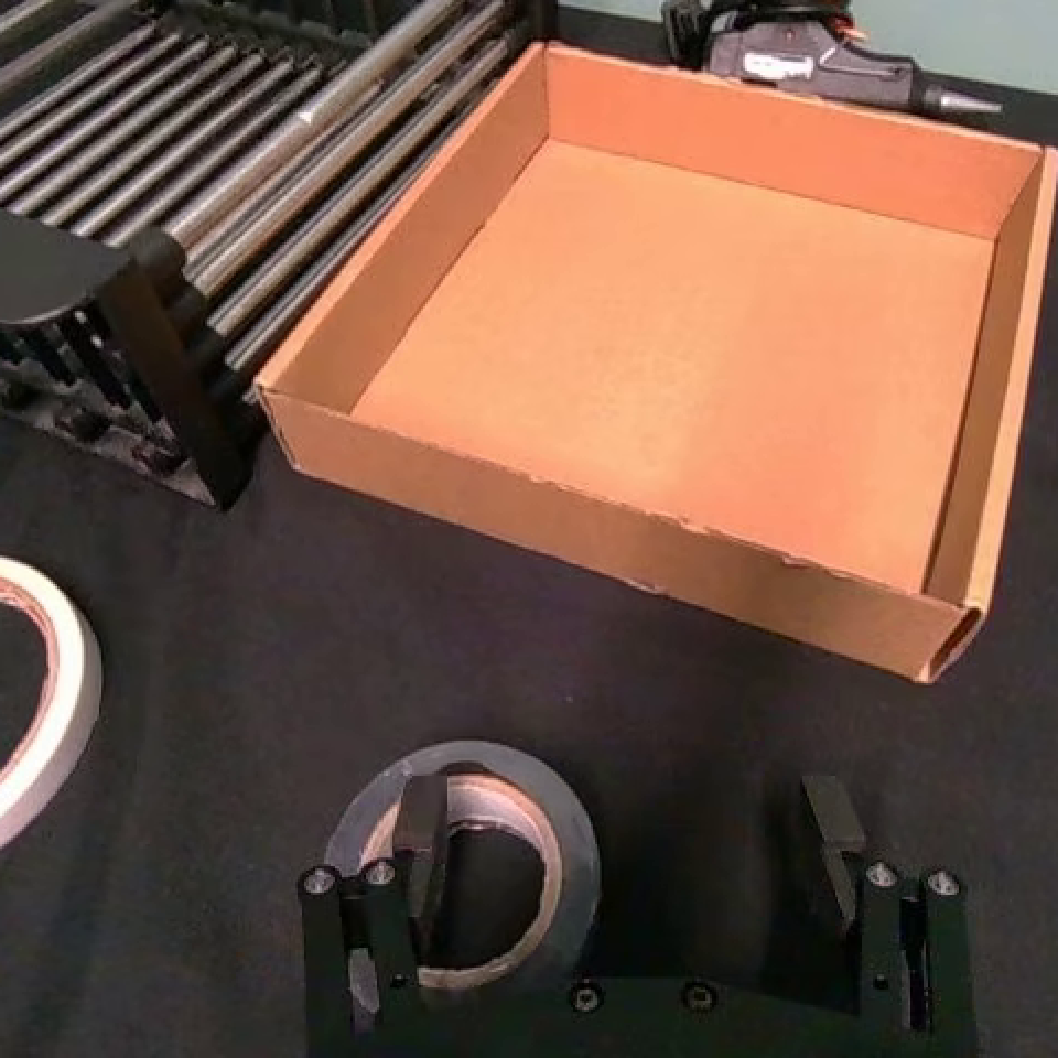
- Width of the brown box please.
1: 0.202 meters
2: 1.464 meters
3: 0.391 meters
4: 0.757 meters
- 1
